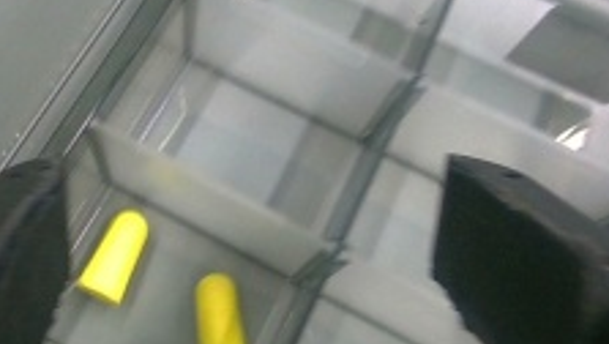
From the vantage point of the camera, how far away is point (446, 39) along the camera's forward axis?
0.679ft

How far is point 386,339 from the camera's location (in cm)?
17.1

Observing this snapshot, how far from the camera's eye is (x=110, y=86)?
142 mm

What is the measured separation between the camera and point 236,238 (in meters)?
0.162

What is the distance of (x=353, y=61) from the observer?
15.7cm

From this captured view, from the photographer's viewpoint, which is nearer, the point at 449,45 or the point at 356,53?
the point at 356,53

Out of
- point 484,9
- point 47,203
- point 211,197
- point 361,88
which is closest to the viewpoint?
point 47,203

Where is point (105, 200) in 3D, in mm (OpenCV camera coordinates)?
(-58, 8, 167)

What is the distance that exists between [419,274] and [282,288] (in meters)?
0.040

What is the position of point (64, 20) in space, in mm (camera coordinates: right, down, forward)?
(-80, -51, 186)

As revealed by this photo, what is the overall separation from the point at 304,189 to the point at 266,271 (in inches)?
1.09

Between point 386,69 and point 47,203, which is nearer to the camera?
point 47,203

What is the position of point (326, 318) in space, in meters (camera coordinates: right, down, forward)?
(0.005, 0.041, 0.169)

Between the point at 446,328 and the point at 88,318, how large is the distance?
0.093 m

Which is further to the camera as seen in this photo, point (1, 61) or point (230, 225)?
point (1, 61)

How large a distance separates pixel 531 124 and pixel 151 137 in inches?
4.77

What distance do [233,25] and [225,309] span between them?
0.078m

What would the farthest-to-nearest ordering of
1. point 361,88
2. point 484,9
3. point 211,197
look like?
point 484,9 > point 361,88 > point 211,197

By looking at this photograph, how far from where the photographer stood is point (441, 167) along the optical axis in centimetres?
18.5

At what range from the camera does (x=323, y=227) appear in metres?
0.178

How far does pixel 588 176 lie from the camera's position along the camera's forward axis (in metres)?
0.158

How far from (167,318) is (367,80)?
3.32 inches

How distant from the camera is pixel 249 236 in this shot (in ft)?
0.510
